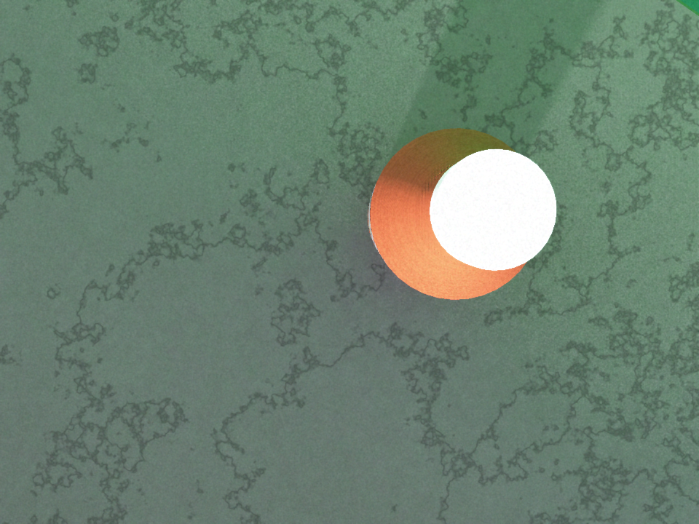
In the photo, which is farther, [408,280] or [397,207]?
[408,280]

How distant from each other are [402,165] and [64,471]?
26.7 centimetres

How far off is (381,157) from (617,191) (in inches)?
4.68

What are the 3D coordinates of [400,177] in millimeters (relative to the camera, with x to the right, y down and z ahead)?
(17, -28, 299)

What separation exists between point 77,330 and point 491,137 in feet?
0.82

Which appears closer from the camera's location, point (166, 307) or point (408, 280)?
point (408, 280)

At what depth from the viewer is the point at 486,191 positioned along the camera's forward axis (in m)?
0.23

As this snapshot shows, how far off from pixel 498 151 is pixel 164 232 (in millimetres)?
268

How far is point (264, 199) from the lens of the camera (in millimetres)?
456

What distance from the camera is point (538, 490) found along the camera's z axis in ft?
1.51

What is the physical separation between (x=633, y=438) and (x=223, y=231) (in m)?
0.23

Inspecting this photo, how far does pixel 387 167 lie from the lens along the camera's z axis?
0.32 m

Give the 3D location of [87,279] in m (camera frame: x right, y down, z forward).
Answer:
(-0.133, 0.009, 0.459)

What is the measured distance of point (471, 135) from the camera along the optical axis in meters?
0.31

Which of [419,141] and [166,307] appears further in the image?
[166,307]

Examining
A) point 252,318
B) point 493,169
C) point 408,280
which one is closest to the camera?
point 493,169

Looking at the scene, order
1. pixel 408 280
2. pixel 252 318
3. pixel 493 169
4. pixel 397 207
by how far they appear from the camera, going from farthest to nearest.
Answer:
1. pixel 252 318
2. pixel 408 280
3. pixel 397 207
4. pixel 493 169

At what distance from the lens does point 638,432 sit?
1.505 ft

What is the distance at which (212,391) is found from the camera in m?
0.46

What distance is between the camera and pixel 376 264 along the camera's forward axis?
45.7 centimetres

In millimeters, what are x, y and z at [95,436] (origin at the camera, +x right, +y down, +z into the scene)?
(-129, 89, 462)

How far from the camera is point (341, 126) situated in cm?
45.4
